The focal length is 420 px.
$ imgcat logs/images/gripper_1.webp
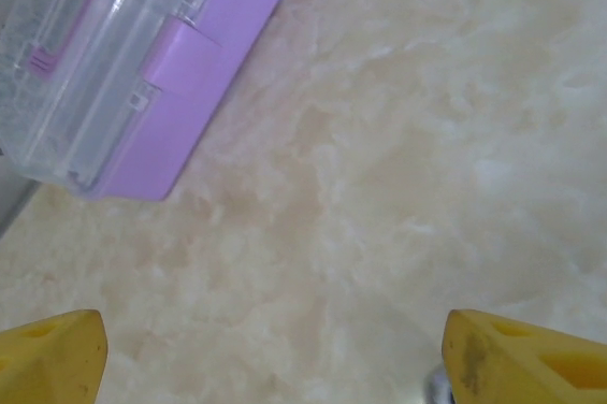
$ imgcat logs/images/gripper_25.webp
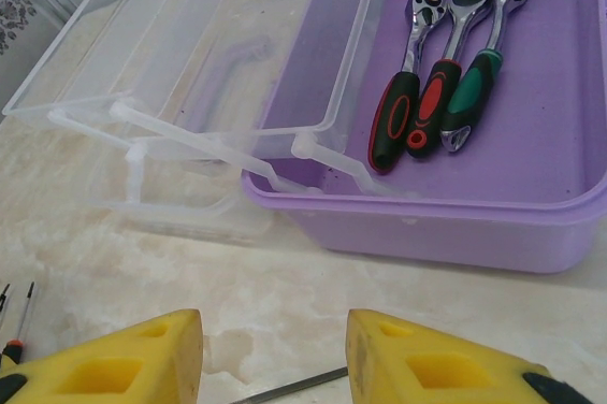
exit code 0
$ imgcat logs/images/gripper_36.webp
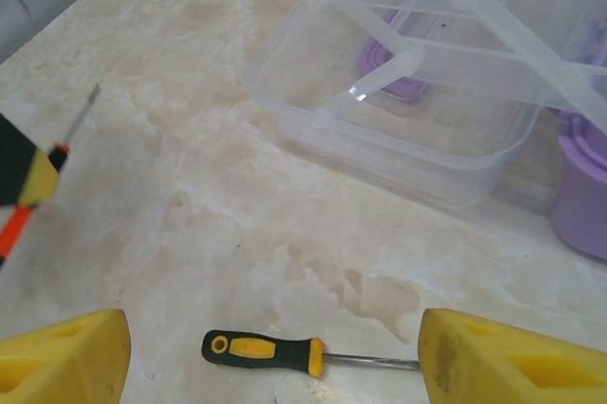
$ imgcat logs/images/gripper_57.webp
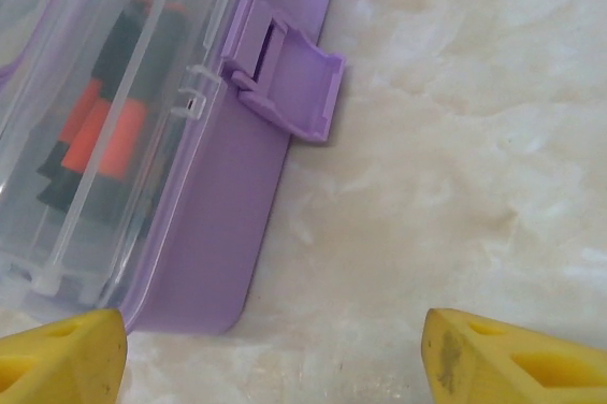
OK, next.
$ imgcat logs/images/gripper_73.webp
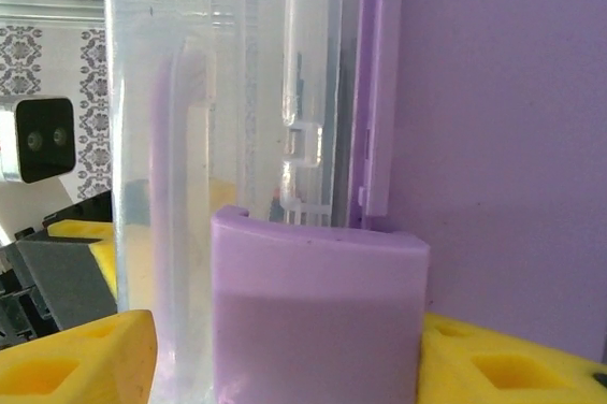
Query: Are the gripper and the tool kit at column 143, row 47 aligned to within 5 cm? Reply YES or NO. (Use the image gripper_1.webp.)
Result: NO.
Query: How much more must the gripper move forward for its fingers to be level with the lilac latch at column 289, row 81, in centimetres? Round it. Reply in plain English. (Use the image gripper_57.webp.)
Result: Roughly 13 cm ahead of the tips.
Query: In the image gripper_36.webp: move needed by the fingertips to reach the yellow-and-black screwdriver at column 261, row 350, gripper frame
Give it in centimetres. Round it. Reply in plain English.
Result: The yellow-and-black screwdriver at column 261, row 350 is 1 cm left, 9 cm down and 7 cm forward.
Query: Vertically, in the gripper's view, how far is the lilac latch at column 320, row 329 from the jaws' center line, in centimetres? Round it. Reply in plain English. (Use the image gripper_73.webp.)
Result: You need 1 cm up.
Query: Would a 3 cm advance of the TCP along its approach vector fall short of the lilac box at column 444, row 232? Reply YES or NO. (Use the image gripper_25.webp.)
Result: YES.
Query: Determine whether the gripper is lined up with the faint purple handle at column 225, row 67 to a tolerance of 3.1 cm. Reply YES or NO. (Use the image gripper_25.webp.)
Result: NO.
